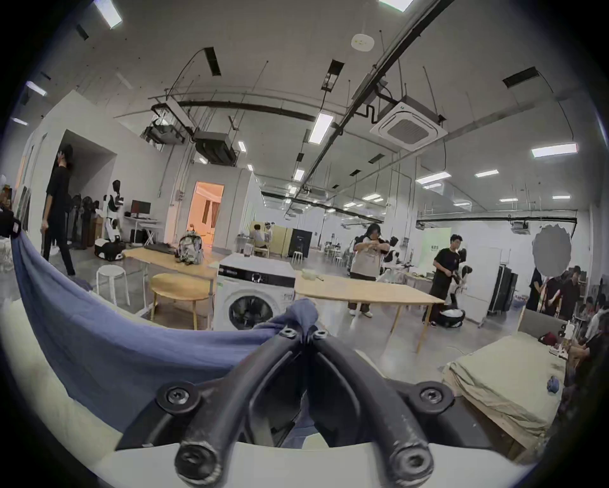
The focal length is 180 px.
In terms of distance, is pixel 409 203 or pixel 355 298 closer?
pixel 355 298

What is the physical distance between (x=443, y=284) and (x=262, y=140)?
324.63 inches

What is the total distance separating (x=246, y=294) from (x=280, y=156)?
8476 mm

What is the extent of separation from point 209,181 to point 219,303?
5793 millimetres

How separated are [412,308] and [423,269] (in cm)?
129.4

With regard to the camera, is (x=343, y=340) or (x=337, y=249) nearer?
(x=343, y=340)

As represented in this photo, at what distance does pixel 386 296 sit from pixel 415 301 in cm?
33.7

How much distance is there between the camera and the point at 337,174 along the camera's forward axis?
8.794m

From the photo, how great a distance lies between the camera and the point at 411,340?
6.841ft

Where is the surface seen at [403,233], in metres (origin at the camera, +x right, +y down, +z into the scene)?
(3.650, -0.381, 5.974)

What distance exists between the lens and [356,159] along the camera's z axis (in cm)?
760.8

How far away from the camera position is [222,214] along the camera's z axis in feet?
18.920

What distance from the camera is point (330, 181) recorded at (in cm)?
891.6

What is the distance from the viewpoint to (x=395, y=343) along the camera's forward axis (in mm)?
2011

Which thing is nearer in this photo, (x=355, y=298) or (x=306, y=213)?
(x=355, y=298)

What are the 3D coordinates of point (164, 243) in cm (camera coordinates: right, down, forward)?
(-454.2, -2.8, 471.1)

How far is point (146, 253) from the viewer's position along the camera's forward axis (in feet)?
4.135

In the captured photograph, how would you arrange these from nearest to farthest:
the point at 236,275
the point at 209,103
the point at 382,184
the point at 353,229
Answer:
the point at 236,275 < the point at 209,103 < the point at 382,184 < the point at 353,229

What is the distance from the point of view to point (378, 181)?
23.694ft

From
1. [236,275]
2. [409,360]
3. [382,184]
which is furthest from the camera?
[382,184]

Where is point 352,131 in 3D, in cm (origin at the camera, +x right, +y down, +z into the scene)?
(171.5, -401.5, 548.8)

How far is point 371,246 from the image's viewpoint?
2.743 m

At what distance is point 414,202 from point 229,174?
272.13 inches
